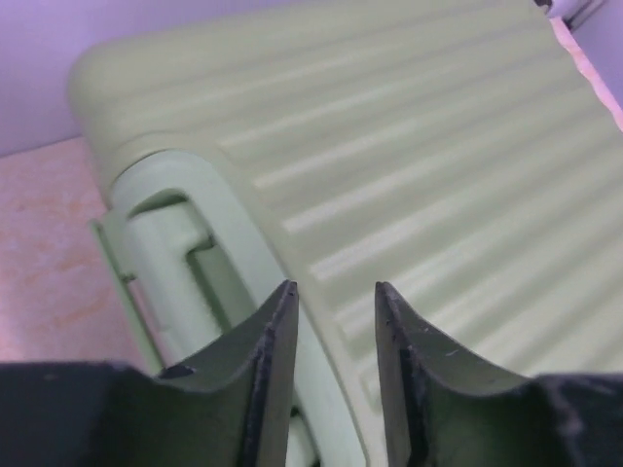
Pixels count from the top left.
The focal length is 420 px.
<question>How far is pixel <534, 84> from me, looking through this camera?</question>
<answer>~0.330 m</answer>
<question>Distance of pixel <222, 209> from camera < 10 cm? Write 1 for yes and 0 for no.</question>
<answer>0</answer>
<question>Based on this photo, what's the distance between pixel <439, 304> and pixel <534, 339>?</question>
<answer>~0.070 m</answer>
